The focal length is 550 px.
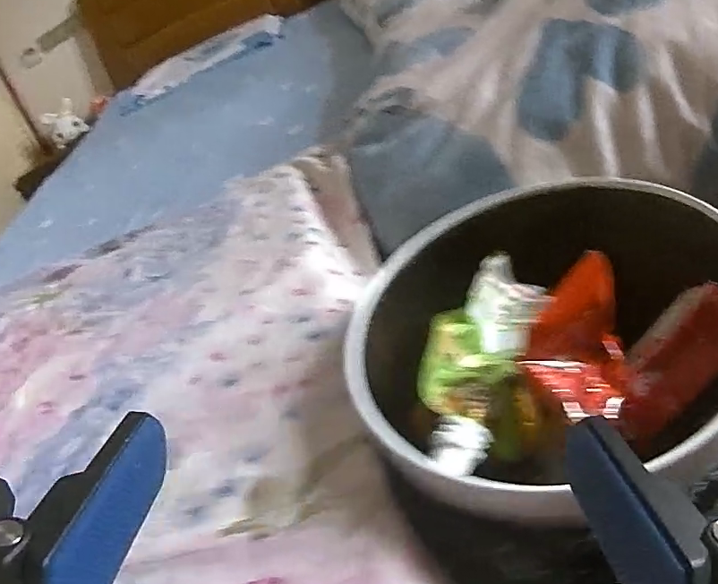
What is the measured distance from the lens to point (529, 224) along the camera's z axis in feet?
1.04

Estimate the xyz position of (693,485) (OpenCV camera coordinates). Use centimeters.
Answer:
(12.0, 7.2, 16.4)

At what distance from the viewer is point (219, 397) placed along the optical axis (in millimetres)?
306

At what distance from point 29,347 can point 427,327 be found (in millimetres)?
403

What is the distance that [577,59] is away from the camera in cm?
39.0

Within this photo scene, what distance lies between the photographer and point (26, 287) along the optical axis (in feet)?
2.62

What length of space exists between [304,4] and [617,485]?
2410 millimetres

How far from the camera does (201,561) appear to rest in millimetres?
219

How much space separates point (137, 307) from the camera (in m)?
0.44

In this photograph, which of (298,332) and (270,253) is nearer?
(298,332)

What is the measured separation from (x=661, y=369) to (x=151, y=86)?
2.14 m

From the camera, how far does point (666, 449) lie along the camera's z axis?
213 mm

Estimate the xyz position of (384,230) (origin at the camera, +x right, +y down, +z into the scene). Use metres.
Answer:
(0.020, -0.047, 0.424)

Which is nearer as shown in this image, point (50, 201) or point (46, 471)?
point (46, 471)

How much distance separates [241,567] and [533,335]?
15.7 cm

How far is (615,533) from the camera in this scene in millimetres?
84

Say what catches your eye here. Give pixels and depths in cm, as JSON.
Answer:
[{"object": "red wrapper", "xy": [575, 341], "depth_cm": 22.5}, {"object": "round silver trash bin", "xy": [492, 485], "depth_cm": 17.8}, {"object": "red box", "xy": [687, 346], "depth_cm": 22.0}, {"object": "green wrapper", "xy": [454, 358], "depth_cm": 24.0}]

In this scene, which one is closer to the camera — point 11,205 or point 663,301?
point 663,301
